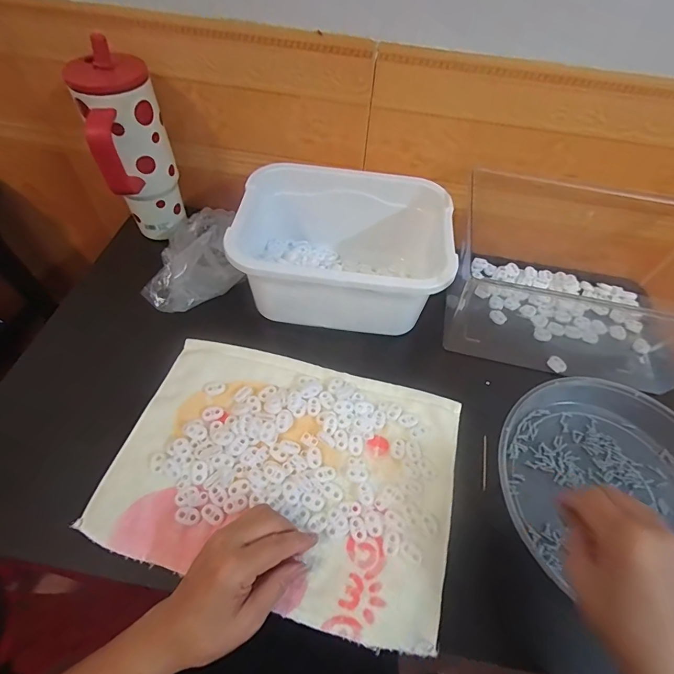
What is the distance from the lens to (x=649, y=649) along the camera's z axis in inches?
8.96

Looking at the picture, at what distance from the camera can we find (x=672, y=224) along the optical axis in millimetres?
519

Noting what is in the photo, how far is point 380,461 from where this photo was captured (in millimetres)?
405

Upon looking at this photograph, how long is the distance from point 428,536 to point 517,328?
29.7 cm

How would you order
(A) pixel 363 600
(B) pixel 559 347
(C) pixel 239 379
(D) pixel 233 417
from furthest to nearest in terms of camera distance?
(B) pixel 559 347 → (C) pixel 239 379 → (D) pixel 233 417 → (A) pixel 363 600

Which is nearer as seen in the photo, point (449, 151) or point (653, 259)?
point (449, 151)

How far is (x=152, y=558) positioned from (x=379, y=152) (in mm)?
524

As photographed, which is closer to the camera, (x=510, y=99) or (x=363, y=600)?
(x=363, y=600)

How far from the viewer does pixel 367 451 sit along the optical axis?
0.411 meters

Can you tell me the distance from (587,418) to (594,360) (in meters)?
0.091

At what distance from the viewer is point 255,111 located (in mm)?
502

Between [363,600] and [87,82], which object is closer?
[363,600]

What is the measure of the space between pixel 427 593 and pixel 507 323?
1.114 feet

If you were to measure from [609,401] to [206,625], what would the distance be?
20.11 inches

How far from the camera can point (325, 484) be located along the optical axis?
0.387 metres

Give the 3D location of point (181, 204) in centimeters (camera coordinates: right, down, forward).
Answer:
(-23.3, -19.9, 58.0)

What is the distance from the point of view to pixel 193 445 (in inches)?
15.74

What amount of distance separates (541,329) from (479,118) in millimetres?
278

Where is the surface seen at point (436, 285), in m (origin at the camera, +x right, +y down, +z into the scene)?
(0.102, -0.053, 0.397)

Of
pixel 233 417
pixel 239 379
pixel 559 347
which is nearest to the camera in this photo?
pixel 233 417

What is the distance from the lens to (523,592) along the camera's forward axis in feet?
1.709

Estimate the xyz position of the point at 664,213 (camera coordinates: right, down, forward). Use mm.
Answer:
(427, -161, 504)

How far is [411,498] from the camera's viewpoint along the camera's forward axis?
0.384 meters
